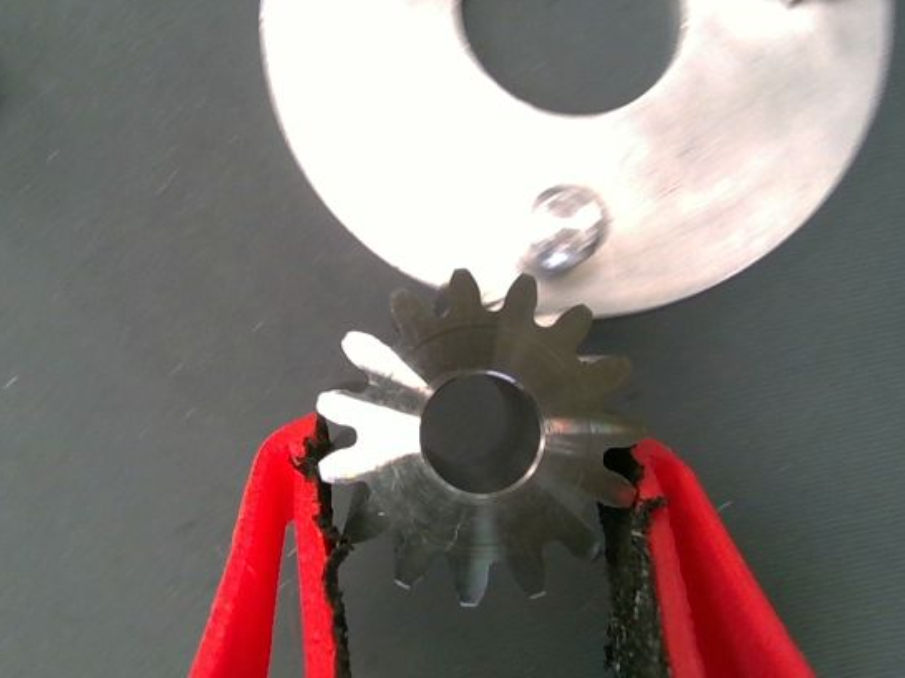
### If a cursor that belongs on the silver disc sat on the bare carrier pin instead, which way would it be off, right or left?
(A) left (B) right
(B)

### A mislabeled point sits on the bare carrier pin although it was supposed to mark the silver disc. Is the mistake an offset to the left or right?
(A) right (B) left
(A)

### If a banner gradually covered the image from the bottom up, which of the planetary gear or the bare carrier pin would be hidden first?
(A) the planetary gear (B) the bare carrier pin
(A)

